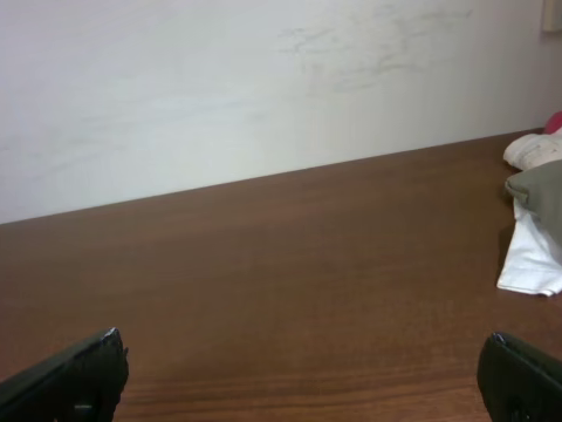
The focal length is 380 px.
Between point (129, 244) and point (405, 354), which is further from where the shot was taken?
Point (129, 244)
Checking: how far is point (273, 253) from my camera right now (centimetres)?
43.8 centimeters
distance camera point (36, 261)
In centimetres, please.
55.5 centimeters
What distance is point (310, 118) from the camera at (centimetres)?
59.2 centimeters
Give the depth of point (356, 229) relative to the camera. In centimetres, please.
44.3 centimeters
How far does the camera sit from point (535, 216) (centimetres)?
36.9 centimeters
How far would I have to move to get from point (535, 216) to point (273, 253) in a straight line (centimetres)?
27.9 centimeters
